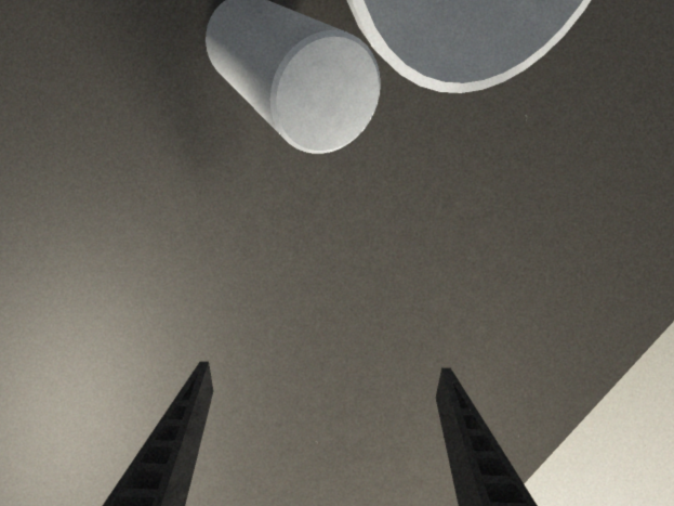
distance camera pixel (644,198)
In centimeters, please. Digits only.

29.4

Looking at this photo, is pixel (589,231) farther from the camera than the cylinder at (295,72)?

Yes.

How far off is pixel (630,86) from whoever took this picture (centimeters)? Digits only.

23.5

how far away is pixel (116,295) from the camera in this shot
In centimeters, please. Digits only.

17.4

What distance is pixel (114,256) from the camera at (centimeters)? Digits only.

16.5

